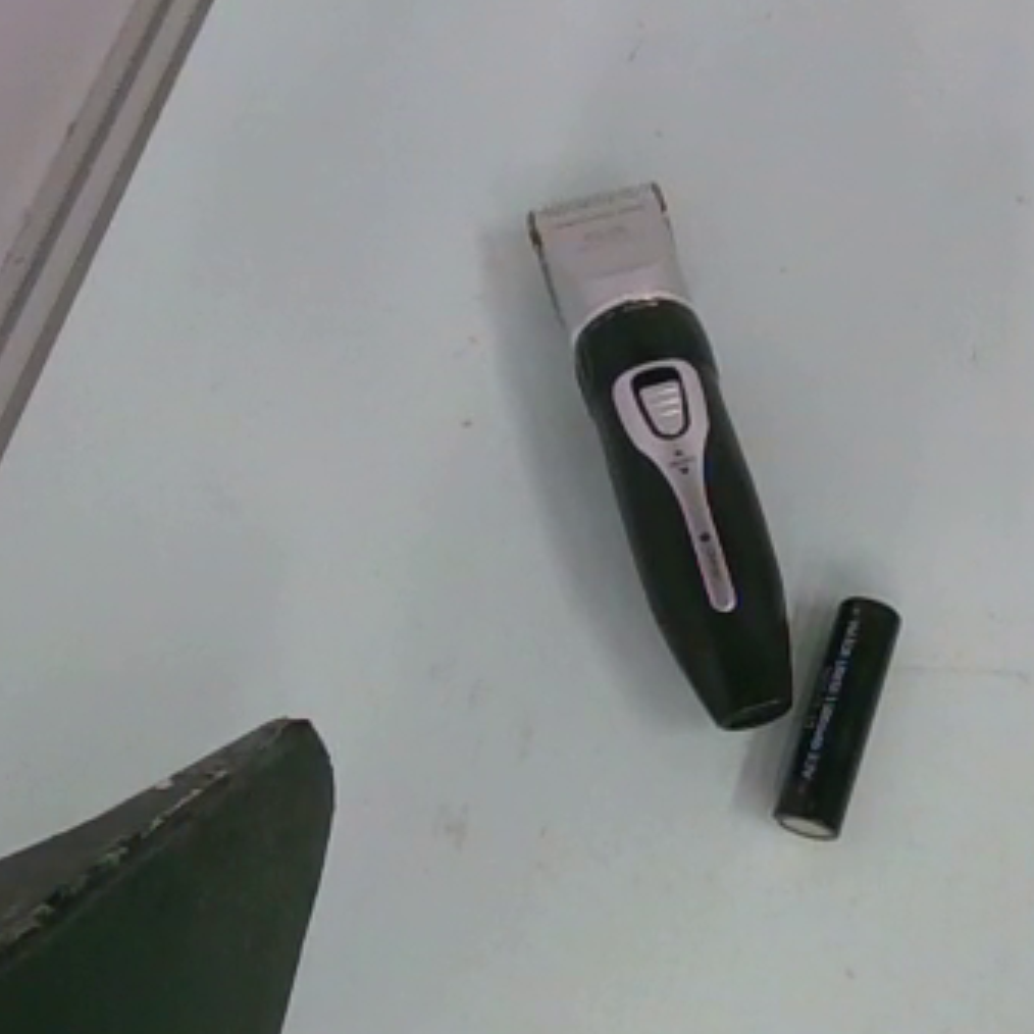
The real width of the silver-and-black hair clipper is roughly 3.5 cm.
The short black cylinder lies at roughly 35.7 cm from the camera.
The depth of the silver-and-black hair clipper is 36.8 cm.
